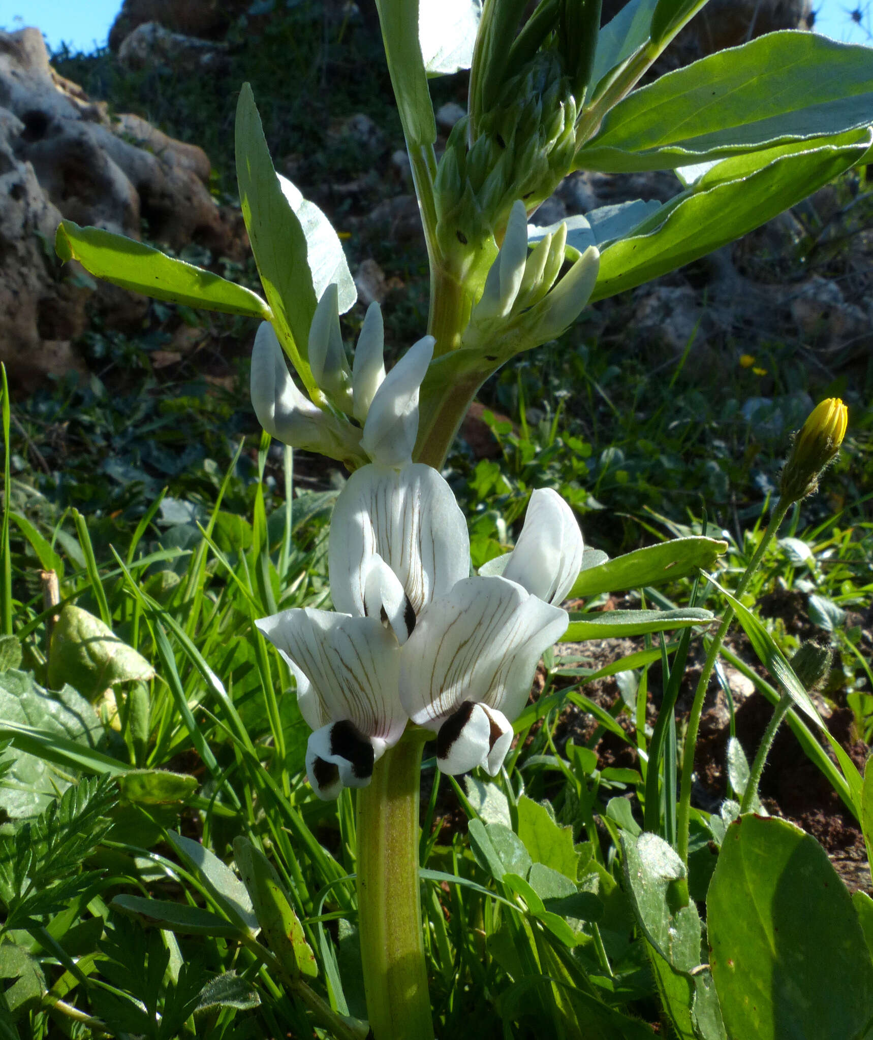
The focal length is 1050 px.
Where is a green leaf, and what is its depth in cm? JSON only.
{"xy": [274, 237], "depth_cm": 15.4}
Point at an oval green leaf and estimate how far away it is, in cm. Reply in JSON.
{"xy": [720, 214], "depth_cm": 15.5}
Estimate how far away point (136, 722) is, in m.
0.232
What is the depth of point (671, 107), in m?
0.169
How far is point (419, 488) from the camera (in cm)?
15.2
